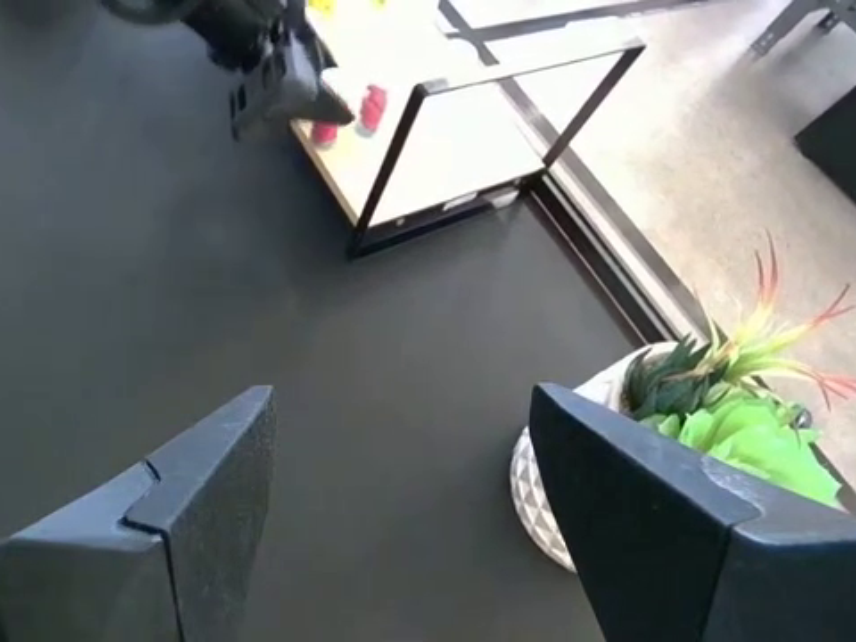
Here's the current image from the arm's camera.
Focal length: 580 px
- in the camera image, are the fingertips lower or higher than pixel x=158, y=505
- The fingertips are higher in the camera image.
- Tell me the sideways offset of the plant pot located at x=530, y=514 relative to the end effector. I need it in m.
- From here, 0.102 m to the right.
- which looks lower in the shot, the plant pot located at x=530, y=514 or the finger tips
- In the shot, the plant pot located at x=530, y=514 appears lower than the finger tips.
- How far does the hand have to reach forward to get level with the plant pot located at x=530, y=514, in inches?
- Roughly 9.0 in.
